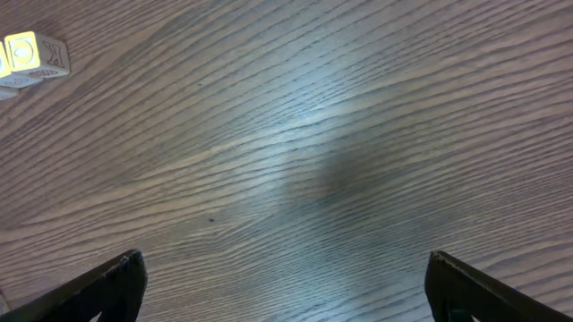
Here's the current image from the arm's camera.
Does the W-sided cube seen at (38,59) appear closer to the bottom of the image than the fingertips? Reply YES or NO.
NO
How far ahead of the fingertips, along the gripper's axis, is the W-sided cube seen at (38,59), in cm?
18.2 centimetres
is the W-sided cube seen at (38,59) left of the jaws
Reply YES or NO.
YES
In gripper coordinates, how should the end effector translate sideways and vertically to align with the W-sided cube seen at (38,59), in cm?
left 20.8 centimetres, then up 4.7 centimetres
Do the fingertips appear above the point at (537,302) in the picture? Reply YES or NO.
YES
